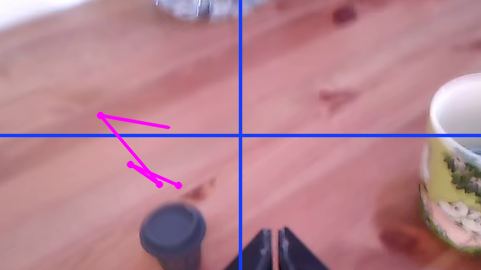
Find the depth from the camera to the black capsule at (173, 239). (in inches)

10.1

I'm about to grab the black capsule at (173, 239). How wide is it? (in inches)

1.3

